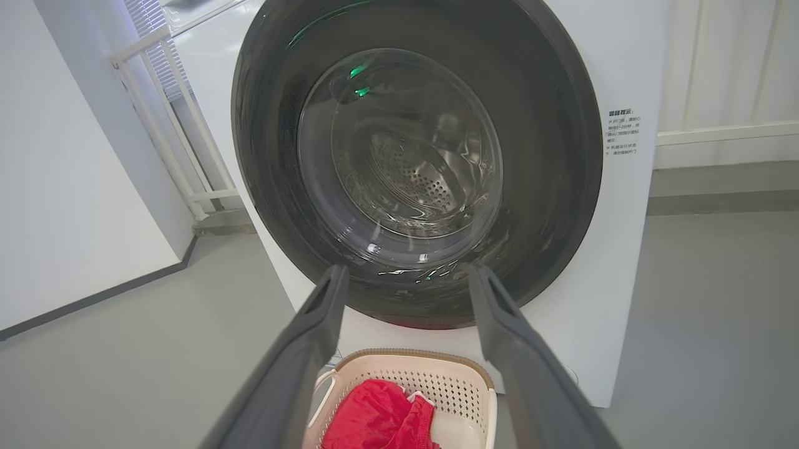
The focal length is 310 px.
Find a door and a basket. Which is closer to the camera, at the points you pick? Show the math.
Door: at (543, 156), depth ~ 29.6 cm
Basket: at (431, 373), depth ~ 51.0 cm
Compare the depths: 29.6 < 51.0
Closer: door
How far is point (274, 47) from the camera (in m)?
0.344
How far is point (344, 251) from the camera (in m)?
0.468
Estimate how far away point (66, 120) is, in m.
1.093
